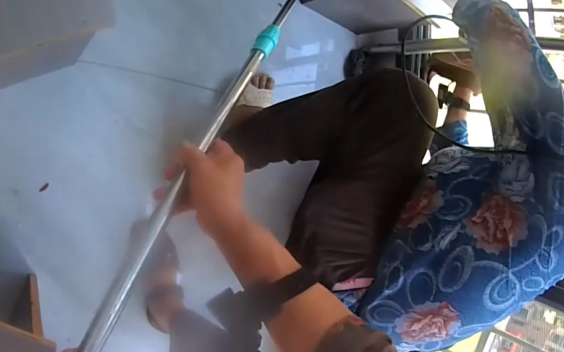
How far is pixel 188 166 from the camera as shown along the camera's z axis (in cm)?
40.7

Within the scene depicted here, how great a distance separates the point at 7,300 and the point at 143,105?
487mm

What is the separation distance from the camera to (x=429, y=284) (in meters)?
0.487

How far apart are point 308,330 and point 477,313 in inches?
11.88

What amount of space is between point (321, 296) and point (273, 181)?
2.056 ft

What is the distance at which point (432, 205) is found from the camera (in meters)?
0.521

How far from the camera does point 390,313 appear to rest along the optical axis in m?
0.512

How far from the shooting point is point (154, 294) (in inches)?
28.68

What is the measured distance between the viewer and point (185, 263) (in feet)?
2.506

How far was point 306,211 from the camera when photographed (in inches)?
21.82

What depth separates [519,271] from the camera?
17.08 inches

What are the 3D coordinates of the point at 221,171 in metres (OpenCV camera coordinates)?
(-0.062, -0.005, 0.389)

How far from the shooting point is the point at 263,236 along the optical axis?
35.7 centimetres

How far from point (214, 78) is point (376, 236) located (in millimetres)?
496

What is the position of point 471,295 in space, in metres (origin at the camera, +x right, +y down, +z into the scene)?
(0.269, 0.147, 0.463)

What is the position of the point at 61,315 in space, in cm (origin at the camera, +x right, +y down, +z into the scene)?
(-45.1, 27.8, 64.9)
